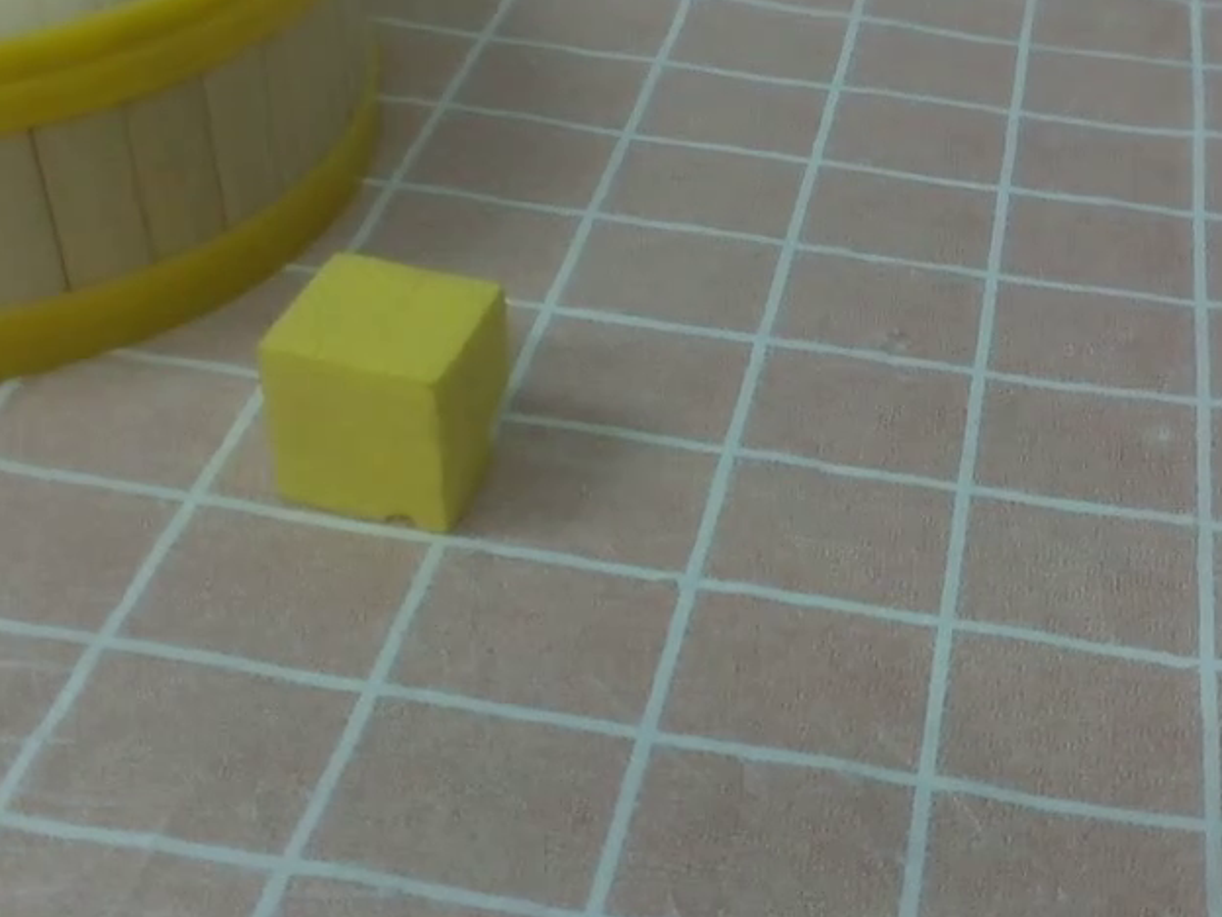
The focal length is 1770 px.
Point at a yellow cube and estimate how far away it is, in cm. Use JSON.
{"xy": [380, 353], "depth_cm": 31.5}
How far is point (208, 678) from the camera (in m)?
0.306
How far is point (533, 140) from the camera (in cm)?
45.0
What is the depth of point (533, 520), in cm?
34.2
